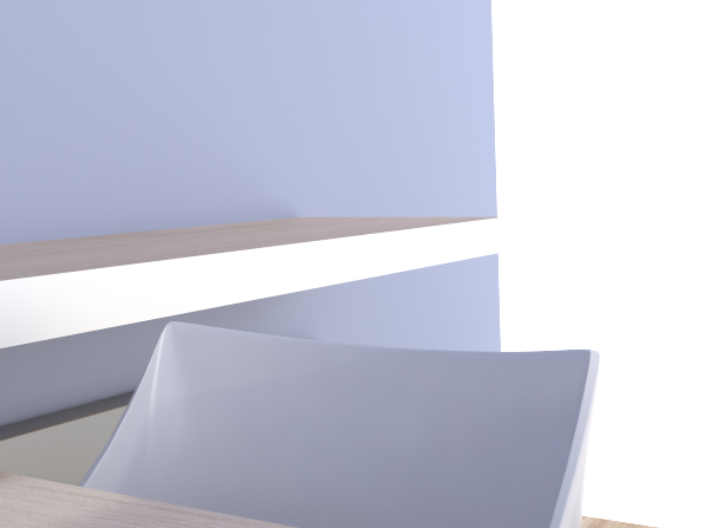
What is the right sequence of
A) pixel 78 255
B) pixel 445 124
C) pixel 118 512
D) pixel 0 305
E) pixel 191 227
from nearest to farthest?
pixel 118 512 → pixel 0 305 → pixel 78 255 → pixel 191 227 → pixel 445 124

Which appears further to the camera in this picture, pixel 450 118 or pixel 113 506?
pixel 450 118

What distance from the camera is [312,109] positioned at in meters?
2.13

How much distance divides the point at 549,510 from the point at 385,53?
1.69m

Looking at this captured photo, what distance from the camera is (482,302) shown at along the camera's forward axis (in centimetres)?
277

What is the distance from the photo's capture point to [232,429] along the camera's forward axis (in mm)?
996

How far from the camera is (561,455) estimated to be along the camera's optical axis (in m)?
0.79

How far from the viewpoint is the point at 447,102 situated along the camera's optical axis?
2587 millimetres

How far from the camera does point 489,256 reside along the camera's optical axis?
9.17 ft

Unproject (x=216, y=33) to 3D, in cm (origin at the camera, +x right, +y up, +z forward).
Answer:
(-24, 42, 189)

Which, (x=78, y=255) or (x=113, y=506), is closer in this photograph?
(x=113, y=506)

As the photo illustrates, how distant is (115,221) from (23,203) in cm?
18

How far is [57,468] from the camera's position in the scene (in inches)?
60.0

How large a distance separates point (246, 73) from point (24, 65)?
50 cm

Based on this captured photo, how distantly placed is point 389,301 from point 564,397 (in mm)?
1595

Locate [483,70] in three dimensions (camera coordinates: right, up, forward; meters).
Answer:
(0.35, 0.51, 2.75)

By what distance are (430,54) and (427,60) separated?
0.02 m

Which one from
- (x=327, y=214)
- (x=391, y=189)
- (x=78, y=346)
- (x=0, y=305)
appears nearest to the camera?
(x=0, y=305)

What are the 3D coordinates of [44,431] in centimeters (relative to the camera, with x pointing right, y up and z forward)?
(-43, -23, 150)

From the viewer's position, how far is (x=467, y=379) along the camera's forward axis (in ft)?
2.91

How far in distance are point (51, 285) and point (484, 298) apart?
187 cm

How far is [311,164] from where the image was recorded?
2130 mm

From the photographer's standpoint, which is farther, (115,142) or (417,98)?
(417,98)
